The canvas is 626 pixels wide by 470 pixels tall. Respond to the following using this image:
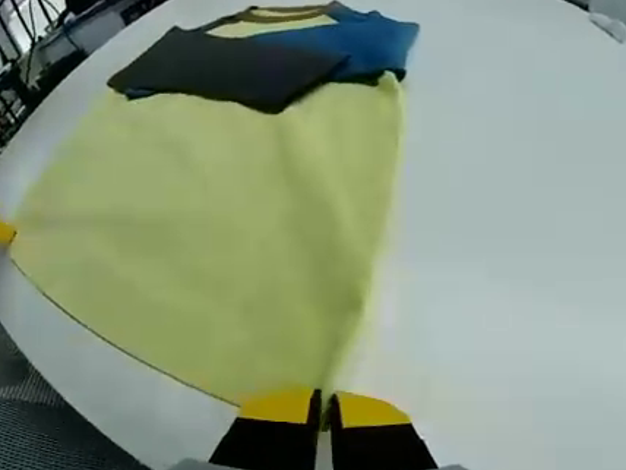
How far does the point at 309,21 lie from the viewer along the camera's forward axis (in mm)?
302

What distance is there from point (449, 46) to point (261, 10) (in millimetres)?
266

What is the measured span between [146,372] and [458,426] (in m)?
0.145

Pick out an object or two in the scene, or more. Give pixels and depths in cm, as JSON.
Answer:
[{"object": "garment", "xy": [225, 205], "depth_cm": 16.9}]

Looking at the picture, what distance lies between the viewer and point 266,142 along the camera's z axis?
19.1 cm

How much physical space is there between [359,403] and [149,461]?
107 mm

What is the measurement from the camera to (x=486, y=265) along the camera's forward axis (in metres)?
0.133

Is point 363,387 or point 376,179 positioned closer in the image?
point 363,387

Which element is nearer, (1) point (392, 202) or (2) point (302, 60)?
(1) point (392, 202)

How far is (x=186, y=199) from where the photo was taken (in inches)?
6.94

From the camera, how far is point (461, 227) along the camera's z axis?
0.477ft

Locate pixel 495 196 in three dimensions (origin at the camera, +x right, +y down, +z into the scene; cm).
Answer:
(10.3, -2.3, 15.2)

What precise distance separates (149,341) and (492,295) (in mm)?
168

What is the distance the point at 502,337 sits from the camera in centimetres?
11.4

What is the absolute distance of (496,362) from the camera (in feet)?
0.358

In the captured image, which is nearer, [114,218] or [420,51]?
[114,218]

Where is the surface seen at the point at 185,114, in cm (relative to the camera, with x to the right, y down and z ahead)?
(-10.5, -10.0, 22.5)

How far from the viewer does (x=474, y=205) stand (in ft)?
0.495
